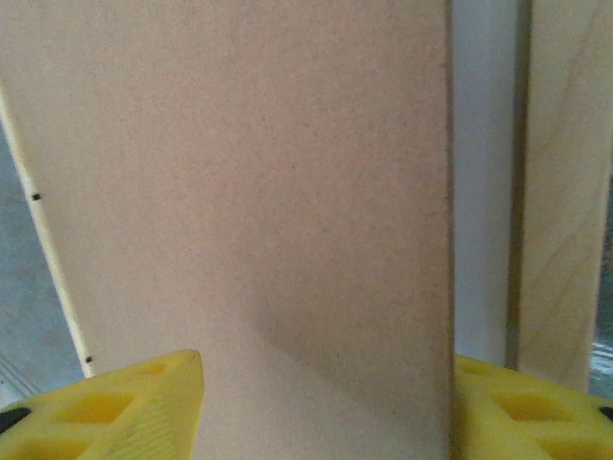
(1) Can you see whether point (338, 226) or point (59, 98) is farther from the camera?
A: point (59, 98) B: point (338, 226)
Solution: A
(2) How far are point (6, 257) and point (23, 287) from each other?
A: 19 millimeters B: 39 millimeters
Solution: B
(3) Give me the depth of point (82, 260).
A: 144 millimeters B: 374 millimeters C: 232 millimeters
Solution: C
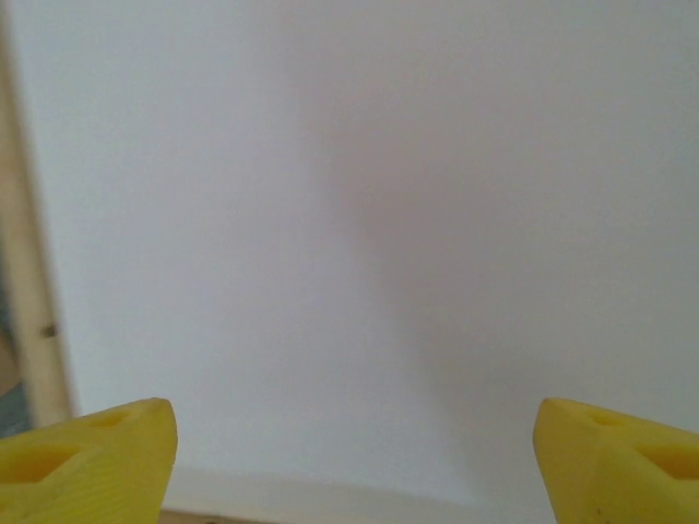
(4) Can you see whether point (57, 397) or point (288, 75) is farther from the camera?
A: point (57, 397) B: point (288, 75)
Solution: A
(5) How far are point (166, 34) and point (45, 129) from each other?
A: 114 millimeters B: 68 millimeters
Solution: B
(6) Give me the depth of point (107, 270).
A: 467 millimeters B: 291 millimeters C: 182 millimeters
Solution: C
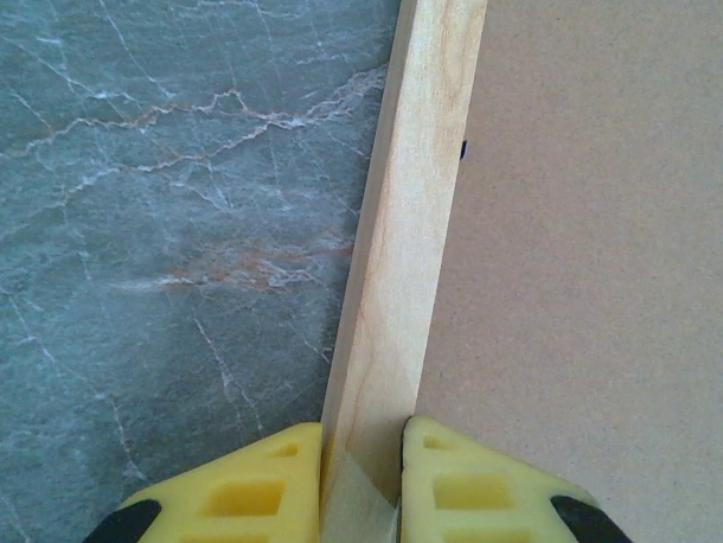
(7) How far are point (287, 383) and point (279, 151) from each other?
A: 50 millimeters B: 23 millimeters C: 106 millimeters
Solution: A
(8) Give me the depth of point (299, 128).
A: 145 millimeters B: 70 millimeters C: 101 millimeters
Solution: C
